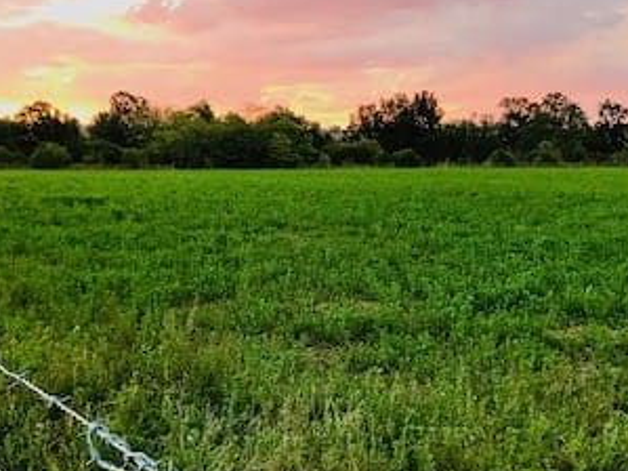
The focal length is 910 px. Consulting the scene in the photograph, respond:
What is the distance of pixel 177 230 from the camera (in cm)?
1949

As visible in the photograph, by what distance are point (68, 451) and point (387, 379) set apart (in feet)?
9.83

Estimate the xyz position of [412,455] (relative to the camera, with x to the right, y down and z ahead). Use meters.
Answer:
(0.55, 1.23, 5.12)

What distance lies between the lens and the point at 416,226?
20.7 m

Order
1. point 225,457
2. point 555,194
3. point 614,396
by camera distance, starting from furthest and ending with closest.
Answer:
point 555,194 → point 614,396 → point 225,457

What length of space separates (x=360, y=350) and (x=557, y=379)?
191 cm

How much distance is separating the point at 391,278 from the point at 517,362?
488cm

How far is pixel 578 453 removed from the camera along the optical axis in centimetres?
507

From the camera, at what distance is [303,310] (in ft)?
33.3

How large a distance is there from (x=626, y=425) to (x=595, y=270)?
8436mm

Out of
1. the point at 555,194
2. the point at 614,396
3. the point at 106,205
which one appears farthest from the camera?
the point at 555,194

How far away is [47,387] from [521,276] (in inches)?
315

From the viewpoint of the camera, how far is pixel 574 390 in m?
6.82

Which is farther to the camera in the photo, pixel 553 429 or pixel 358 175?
pixel 358 175

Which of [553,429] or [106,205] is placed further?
[106,205]

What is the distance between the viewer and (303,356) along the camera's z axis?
308 inches

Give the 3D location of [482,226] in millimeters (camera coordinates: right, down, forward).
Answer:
(3693, -186, 20641)

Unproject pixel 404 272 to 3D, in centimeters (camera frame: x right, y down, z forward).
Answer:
(130, 54, 1338)

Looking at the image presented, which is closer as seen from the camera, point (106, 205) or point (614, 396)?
point (614, 396)

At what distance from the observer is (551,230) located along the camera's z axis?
19900 millimetres

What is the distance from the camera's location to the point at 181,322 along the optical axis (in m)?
9.18

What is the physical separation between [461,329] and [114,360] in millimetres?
3856

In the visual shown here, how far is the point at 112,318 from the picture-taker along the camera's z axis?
8.63m
